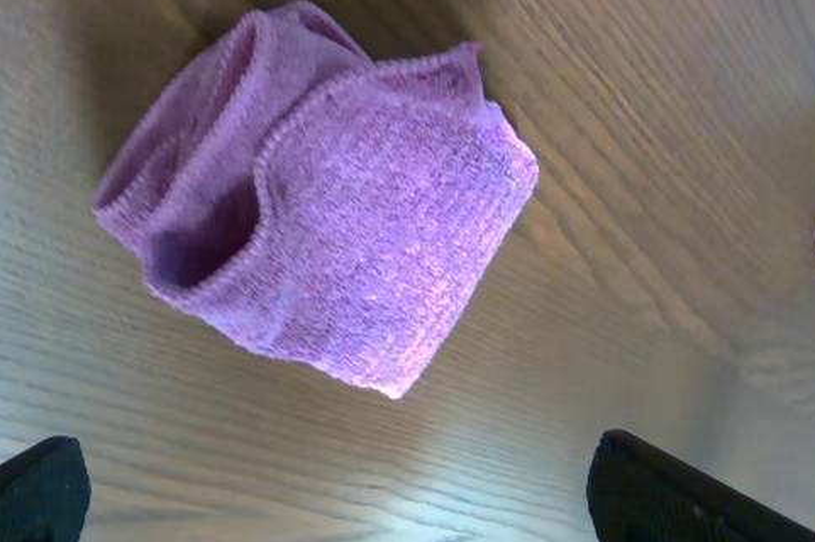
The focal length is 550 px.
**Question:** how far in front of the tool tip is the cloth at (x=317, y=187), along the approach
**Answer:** About 91mm along the axis.

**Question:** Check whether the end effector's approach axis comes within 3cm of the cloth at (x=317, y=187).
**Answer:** Yep.

